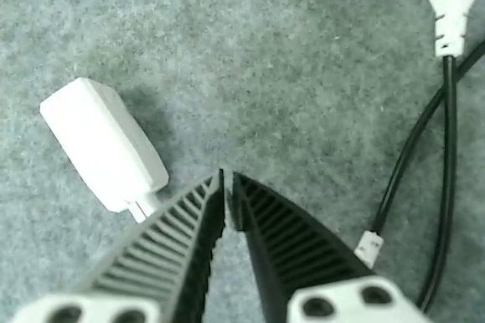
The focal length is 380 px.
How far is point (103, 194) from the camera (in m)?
0.136
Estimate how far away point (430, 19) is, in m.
0.149
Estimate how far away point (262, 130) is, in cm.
15.5
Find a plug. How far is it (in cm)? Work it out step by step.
Position in the image: (105, 143)
Edges: (77, 170), (141, 128)
Span in the image = sqrt((141 - 77)**2 + (170 - 128)**2) = 77 px
True span ~ 2.9 cm
Depth = focal length * true span / span in the image = 380 * 2.9 / 77 = 14.3 cm
